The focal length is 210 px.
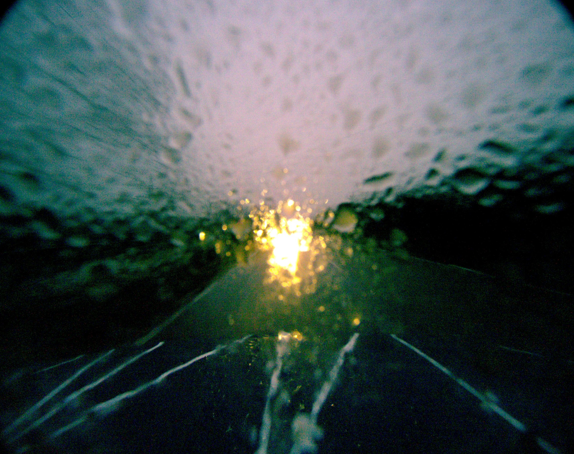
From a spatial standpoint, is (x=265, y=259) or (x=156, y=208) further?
(x=156, y=208)

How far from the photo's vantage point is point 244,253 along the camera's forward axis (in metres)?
13.4

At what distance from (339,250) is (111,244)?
87.7 feet

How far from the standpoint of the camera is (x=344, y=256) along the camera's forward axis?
37.7ft

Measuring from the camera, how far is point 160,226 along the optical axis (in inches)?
533

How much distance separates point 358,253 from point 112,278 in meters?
17.9

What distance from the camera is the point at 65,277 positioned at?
16.2 metres

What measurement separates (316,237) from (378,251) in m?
18.3

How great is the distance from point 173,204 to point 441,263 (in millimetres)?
15047

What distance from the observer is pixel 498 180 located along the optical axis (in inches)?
424

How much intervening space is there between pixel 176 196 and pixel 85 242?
15.5m

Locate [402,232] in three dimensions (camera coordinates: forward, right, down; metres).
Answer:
(18.27, 10.10, 0.49)

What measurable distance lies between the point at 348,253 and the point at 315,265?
4.29 metres

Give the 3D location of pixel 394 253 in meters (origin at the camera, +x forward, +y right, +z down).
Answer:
(12.04, 6.23, 1.52)

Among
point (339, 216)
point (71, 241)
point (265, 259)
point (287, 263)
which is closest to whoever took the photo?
point (287, 263)

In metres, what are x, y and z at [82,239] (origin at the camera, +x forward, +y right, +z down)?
(20.97, -20.51, 1.24)

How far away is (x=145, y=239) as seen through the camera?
3027 centimetres

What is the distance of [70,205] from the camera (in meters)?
10.2

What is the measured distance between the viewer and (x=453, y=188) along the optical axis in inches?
555

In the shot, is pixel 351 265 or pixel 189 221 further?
pixel 189 221

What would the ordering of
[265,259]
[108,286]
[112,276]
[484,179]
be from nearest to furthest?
[265,259]
[484,179]
[108,286]
[112,276]

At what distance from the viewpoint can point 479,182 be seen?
532 inches
